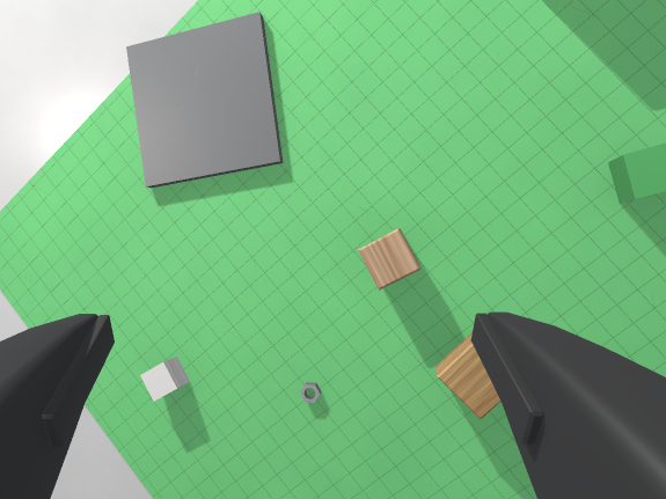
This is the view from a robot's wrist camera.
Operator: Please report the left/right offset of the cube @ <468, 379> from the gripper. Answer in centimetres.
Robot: Right 11 cm.
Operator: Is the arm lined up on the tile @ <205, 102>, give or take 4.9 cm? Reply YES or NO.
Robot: NO.
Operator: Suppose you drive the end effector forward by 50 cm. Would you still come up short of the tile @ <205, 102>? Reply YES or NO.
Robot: NO.
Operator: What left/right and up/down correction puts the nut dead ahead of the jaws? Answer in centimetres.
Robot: Right 1 cm, down 20 cm.
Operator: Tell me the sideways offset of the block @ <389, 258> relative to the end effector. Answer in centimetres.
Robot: Right 6 cm.
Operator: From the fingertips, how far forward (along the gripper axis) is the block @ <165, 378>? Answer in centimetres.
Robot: About 22 cm.
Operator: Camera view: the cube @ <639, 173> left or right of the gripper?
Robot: Right.
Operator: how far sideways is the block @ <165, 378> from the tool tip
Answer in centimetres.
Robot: Left 9 cm.
